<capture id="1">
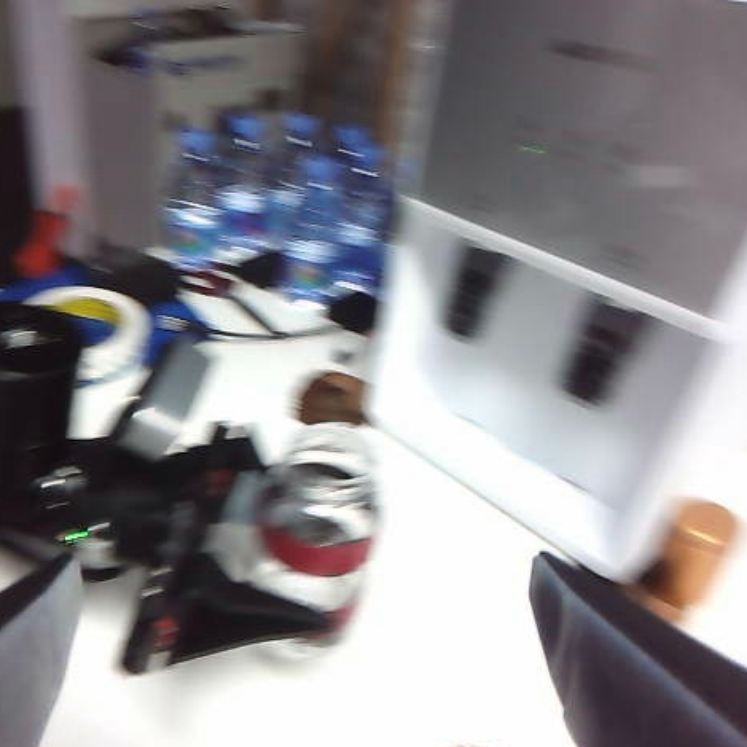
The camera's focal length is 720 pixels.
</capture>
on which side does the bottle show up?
Left
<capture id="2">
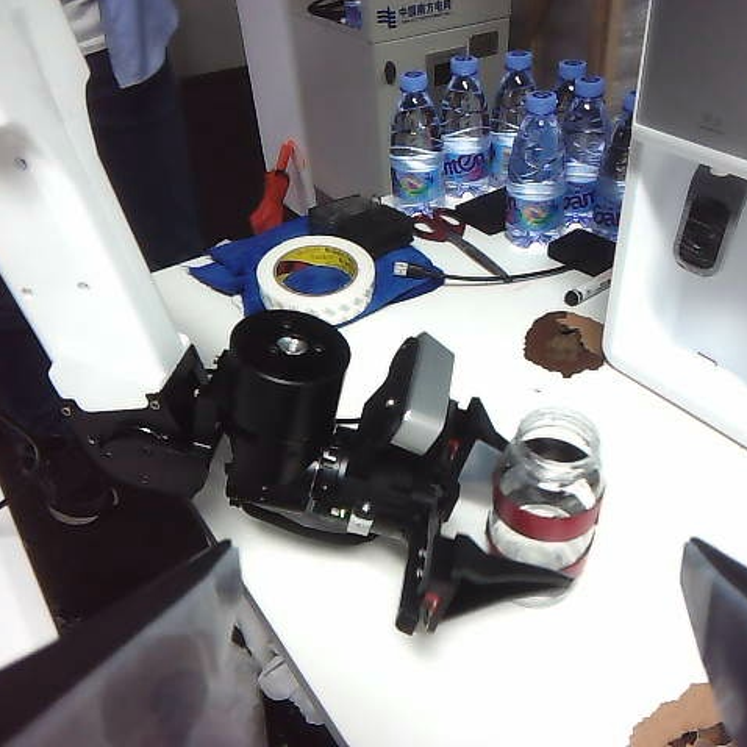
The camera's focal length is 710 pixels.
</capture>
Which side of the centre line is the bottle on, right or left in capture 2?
Right
